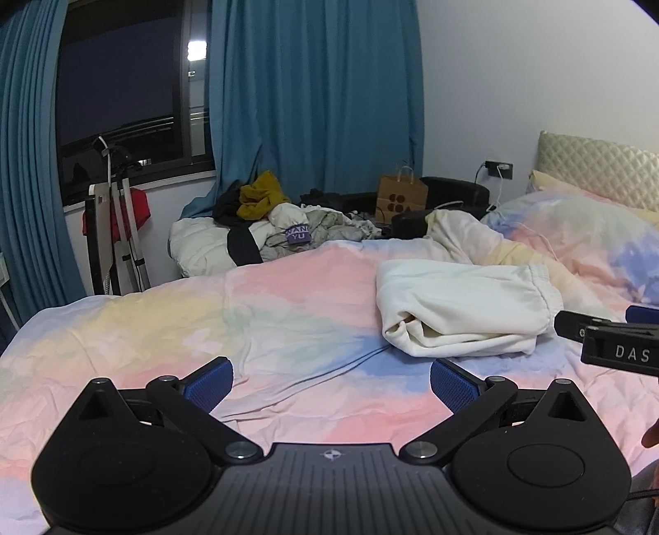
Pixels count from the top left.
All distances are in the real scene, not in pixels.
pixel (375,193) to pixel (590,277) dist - 1.54 metres
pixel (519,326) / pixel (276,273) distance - 0.54 metres
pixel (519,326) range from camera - 0.44 metres
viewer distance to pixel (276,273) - 0.73 metres
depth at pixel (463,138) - 1.69 metres
